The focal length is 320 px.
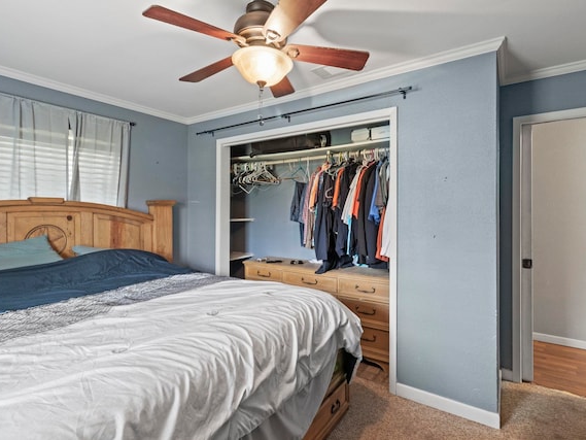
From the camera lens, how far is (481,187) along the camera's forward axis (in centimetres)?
197

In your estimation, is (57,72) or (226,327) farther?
(57,72)

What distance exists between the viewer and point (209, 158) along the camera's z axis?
3.53 meters

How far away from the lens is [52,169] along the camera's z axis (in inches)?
104

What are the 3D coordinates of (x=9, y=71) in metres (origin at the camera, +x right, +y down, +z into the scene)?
(-2.09, -1.10, 2.40)

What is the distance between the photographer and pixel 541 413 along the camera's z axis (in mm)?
2043

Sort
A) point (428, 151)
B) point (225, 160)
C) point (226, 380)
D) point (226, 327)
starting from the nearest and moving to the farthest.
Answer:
1. point (226, 380)
2. point (226, 327)
3. point (428, 151)
4. point (225, 160)

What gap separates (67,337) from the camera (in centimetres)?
120

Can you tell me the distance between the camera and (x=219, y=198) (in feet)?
11.3

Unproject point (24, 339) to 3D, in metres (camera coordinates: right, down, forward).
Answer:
(-0.99, 0.44, 1.19)

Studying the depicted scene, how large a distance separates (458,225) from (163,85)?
2511 millimetres

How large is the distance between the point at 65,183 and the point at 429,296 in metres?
3.01

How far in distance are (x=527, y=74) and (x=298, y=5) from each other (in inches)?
82.0

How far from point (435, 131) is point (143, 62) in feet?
6.81

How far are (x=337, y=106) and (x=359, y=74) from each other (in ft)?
0.96

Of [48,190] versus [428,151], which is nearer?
[428,151]

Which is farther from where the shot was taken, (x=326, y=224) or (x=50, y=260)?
(x=326, y=224)

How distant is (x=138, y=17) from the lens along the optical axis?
5.67ft

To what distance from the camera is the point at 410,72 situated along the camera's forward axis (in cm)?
226

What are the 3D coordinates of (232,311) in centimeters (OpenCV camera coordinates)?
(-28, 42, 148)

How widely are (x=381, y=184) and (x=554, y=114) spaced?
1.29 m

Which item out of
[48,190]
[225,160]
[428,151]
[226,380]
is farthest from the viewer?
[225,160]

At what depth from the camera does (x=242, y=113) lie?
10.6ft
